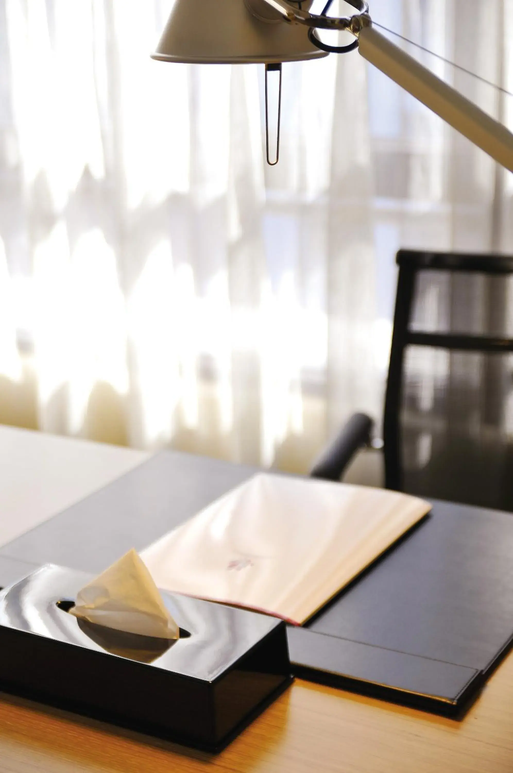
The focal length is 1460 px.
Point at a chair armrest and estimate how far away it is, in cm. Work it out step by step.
Position in the image: (343, 448)
Edges: (319, 477), (369, 417)
Apparent size = √((369 − 319)² + (477 − 417)²) = 78 px
True size ≈ 12.5 cm
Distance = focal length × true size / apparent size = 1460 × 12.5 / 78 = 234.0 cm
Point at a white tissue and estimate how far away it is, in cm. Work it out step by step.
Position in the image: (126, 601)
Edges: (87, 584), (178, 626)
Apparent size = √((178 − 87)² + (626 − 584)²) = 100 px
True size ≈ 10.7 cm
Distance = focal length × true size / apparent size = 1460 × 10.7 / 100 = 156.2 cm
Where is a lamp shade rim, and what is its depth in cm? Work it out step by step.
Position in the image: (237, 59)
Edges: (154, 59), (327, 56)
Apparent size = √((327 − 154)² + (59 − 56)²) = 173 px
True size ≈ 17.4 cm
Distance = focal length × true size / apparent size = 1460 × 17.4 / 173 = 146.8 cm
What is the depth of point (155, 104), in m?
3.14
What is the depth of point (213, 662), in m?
1.50
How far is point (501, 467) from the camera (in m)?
2.32
